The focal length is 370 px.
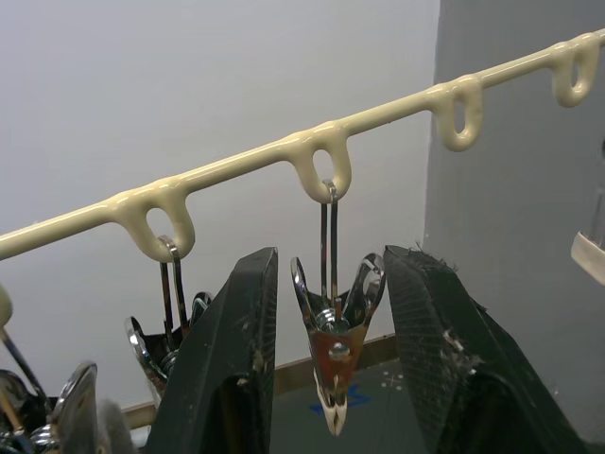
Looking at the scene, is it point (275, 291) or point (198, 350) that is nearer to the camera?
point (198, 350)

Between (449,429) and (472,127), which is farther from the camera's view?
(472,127)

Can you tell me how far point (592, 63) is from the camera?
12.7cm

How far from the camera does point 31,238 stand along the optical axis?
100 mm

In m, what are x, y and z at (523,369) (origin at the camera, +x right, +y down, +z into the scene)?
(0.038, 0.025, 0.061)

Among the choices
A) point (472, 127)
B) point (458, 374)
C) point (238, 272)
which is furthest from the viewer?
point (472, 127)

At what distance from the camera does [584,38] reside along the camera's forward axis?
0.123 metres

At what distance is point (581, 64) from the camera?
128 millimetres

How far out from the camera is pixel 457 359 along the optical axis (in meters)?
0.062

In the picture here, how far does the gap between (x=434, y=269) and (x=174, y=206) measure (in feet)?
0.243

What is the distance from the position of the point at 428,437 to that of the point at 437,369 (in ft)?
0.054

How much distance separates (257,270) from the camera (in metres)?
0.084

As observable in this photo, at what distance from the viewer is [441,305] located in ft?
0.229

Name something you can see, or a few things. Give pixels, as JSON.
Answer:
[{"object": "small metal clip", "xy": [334, 355]}]

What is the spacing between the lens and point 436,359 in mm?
67

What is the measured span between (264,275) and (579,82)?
0.135m

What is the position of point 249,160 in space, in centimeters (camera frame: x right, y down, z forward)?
(-1.5, -1.9, 11.1)

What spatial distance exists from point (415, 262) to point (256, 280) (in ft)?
0.120
